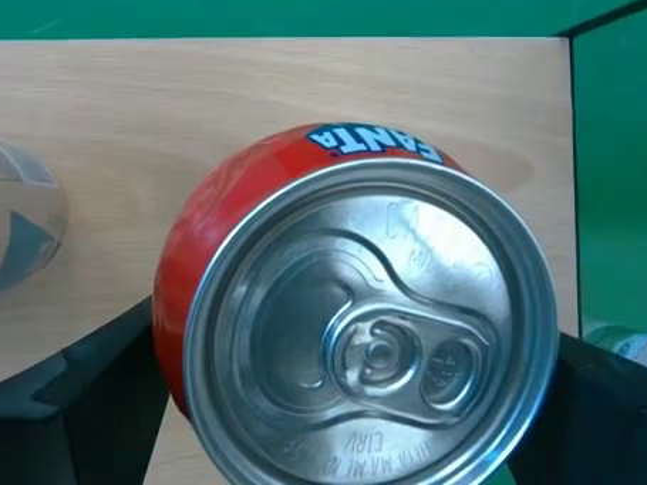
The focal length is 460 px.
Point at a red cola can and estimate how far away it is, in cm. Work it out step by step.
Position in the image: (356, 313)
Edges: (154, 303), (553, 303)
Size in pixels = 553 - 154 = 399 px
Physical size ≈ 6.5 cm
Distance = focal length * physical size / size in pixels = 460 * 6.5 / 399 = 7.5 cm
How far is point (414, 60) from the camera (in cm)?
20.8
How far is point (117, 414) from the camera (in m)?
0.071
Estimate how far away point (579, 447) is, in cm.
6.9
